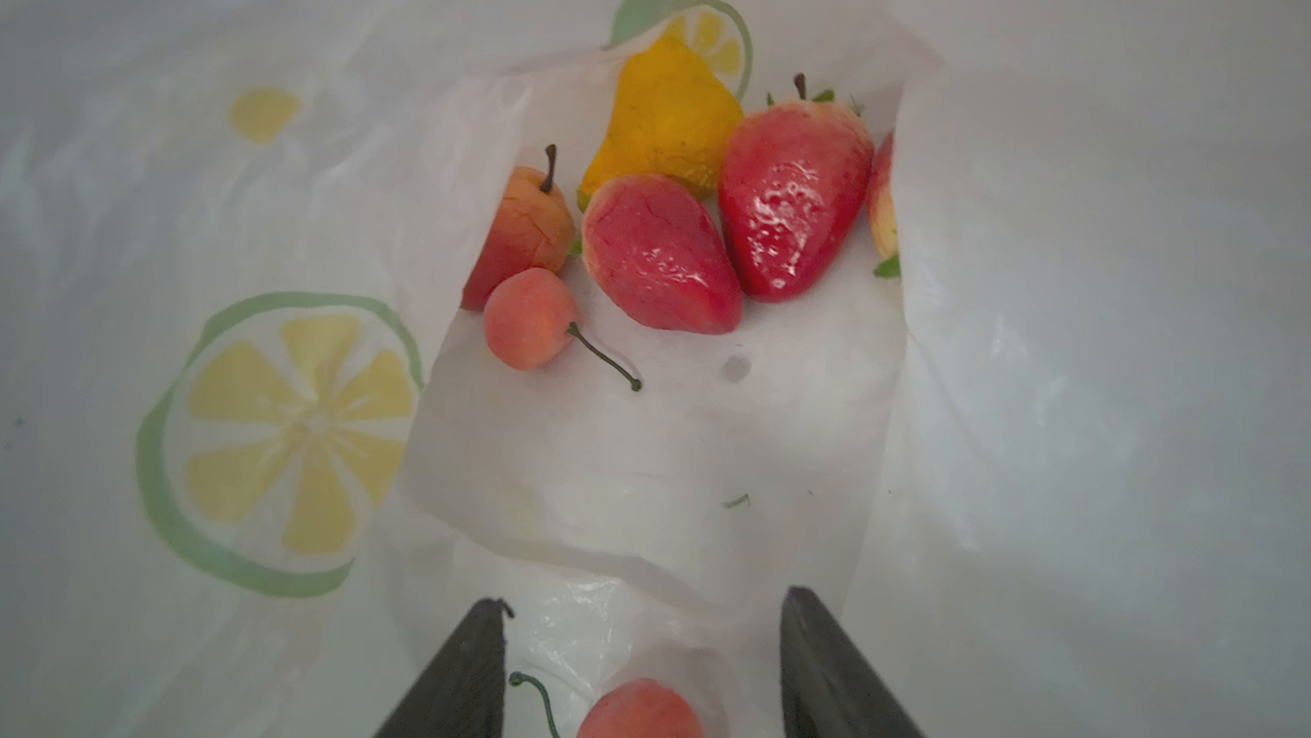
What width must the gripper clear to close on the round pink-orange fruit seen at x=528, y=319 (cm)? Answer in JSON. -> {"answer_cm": 3.9}
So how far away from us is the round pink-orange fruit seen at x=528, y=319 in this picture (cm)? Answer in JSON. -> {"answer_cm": 21.0}
